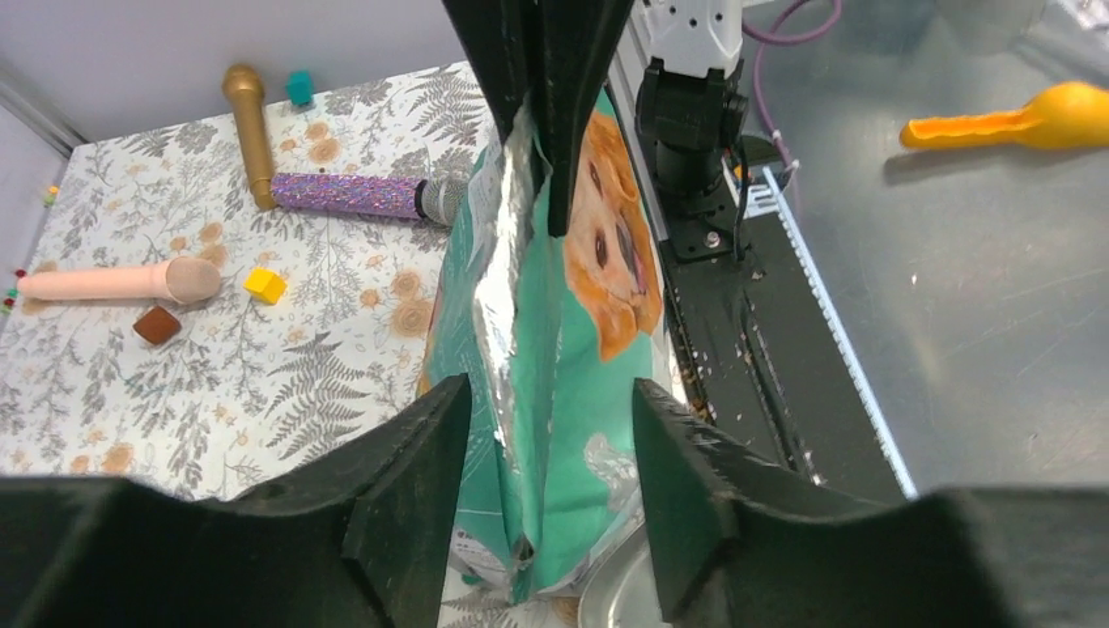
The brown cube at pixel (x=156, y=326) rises 3 cm from the work surface.
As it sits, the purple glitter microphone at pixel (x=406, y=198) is 4 cm tall.
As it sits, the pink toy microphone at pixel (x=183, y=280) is 4 cm tall.
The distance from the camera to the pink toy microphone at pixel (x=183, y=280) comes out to 56 cm.
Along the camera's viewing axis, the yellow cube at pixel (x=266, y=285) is 57 cm out.
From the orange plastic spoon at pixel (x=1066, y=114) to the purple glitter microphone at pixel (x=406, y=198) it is 63 cm.
